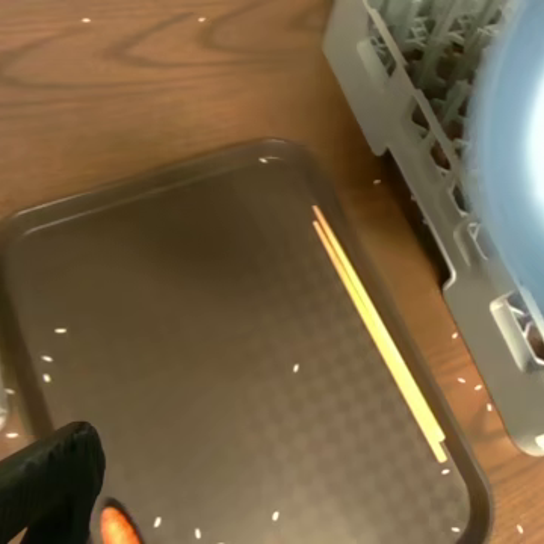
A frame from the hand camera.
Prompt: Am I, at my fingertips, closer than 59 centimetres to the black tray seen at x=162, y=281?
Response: yes

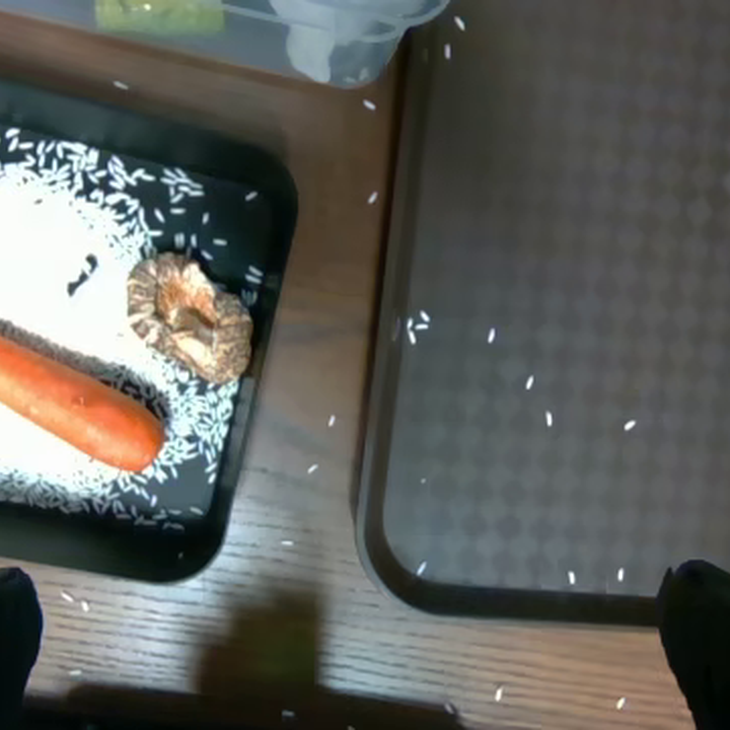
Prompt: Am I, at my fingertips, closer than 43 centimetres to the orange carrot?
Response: yes

